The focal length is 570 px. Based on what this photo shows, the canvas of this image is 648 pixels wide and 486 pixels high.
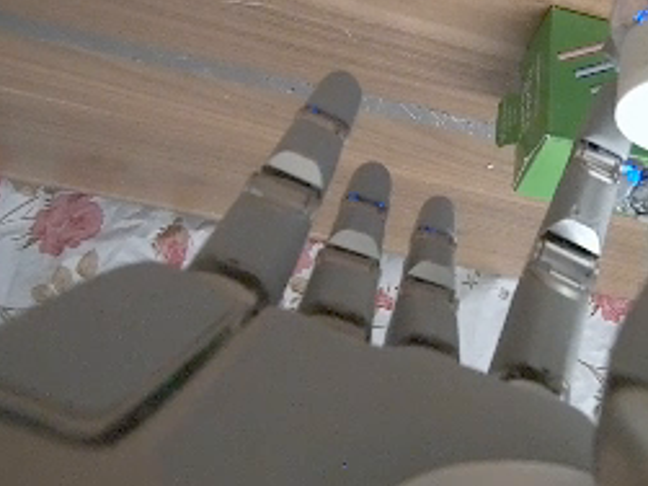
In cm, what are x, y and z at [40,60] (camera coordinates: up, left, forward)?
(11.2, 17.7, 44.1)

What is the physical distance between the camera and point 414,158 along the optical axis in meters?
0.439

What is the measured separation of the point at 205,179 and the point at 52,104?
0.118 meters

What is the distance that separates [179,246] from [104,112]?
0.178 metres

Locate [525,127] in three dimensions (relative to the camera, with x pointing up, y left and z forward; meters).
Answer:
(0.053, -0.100, 0.269)

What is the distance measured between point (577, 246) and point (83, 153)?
49.3 cm

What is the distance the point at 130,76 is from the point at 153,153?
4.14 inches

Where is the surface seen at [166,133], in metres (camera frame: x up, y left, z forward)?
(0.079, 0.113, 0.489)

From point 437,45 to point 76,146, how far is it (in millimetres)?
342

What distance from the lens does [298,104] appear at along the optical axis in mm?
410

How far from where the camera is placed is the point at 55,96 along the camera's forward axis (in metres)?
0.478

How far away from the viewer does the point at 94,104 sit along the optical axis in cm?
47.5

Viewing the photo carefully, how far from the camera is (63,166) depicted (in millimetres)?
590

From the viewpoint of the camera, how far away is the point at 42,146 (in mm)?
559

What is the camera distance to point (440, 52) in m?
0.327

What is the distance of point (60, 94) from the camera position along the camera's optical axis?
472 mm

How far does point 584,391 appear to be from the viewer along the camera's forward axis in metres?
0.579
